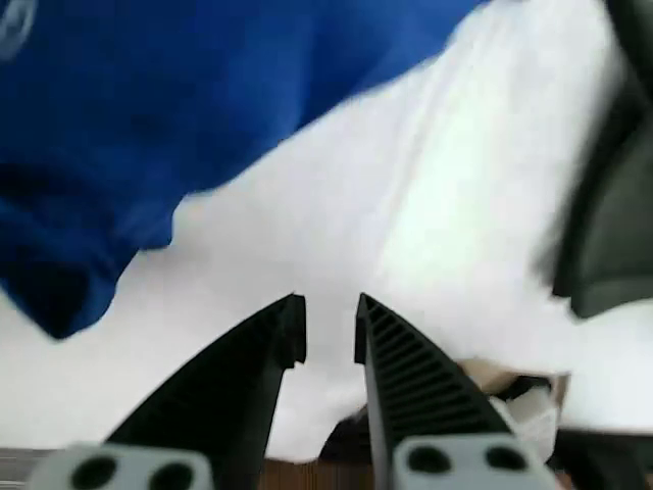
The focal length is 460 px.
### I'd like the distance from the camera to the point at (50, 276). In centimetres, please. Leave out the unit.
12

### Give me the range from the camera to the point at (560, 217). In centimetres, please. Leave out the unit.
19

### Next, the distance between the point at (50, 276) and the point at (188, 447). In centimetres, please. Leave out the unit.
7

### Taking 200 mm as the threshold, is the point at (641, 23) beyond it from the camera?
no

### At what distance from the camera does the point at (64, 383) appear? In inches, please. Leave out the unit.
8

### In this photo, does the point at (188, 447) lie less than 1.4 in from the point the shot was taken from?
no

